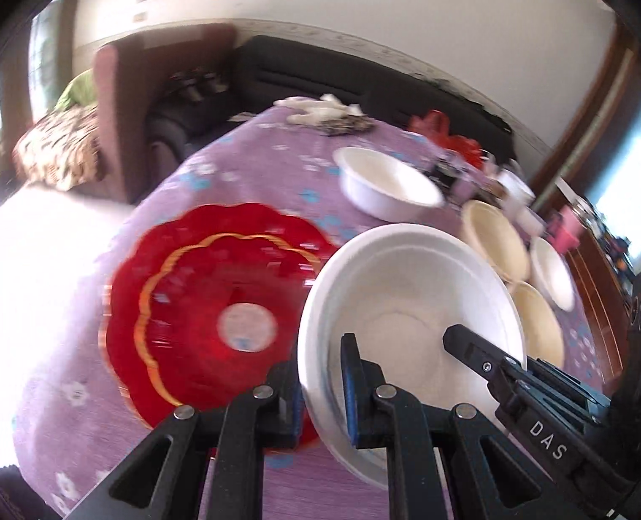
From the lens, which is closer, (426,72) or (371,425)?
(371,425)

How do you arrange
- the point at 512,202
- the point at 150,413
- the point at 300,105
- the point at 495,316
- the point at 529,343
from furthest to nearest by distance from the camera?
the point at 300,105, the point at 512,202, the point at 529,343, the point at 495,316, the point at 150,413

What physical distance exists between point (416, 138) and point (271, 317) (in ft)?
2.014

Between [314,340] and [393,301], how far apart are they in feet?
0.250

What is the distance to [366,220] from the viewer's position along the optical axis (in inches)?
12.98

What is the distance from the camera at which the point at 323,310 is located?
0.103 metres

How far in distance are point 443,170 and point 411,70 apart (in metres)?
1.352

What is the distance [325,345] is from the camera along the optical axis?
0.097m

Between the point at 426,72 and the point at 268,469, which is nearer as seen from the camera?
the point at 268,469

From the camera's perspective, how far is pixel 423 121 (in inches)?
39.38

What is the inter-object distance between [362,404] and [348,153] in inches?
13.02

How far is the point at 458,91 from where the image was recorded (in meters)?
1.227

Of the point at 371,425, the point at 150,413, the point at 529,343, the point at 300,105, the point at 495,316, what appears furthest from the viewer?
the point at 300,105

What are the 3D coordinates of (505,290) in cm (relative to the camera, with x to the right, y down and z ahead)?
(11.4, 1.7, 13.0)

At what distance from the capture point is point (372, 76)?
1.150 metres

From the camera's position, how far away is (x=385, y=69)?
115.0 cm

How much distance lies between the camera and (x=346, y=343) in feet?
0.362

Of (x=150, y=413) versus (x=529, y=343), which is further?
(x=529, y=343)

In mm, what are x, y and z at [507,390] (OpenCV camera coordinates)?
(85, 58, 84)

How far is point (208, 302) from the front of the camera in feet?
0.648

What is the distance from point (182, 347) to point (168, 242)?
8.6 centimetres

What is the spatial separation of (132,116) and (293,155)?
1.052 metres

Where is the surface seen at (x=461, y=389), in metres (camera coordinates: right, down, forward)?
(0.089, 0.081, 0.132)
